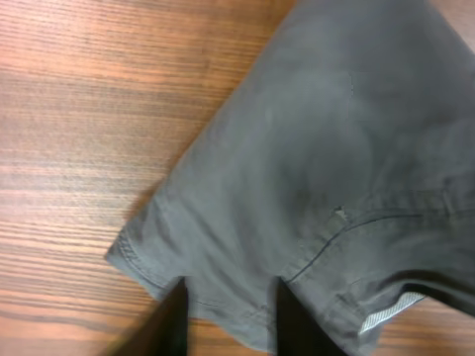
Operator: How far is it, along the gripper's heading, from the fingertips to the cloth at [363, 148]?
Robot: Approx. 0.159 meters.
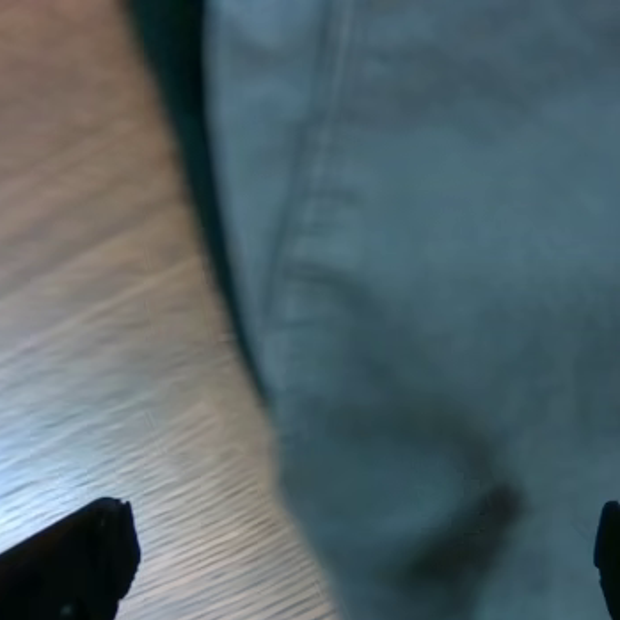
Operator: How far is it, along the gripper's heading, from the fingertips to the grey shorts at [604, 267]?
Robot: Approx. 0.055 meters.
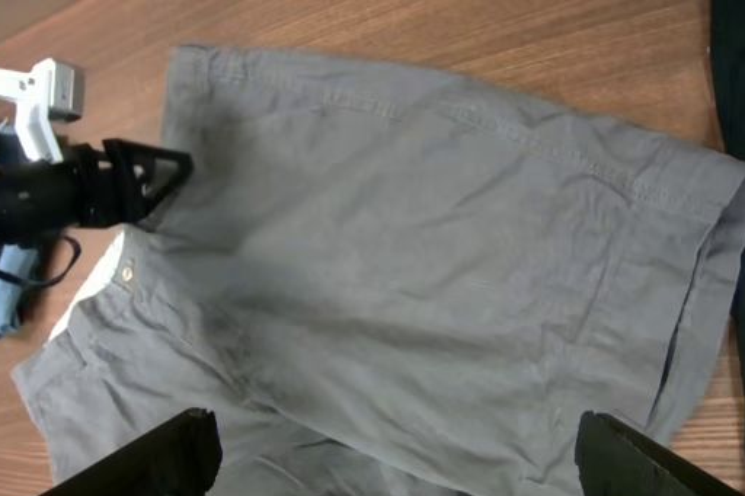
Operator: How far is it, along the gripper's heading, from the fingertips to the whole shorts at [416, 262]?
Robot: Approx. 0.268 meters.
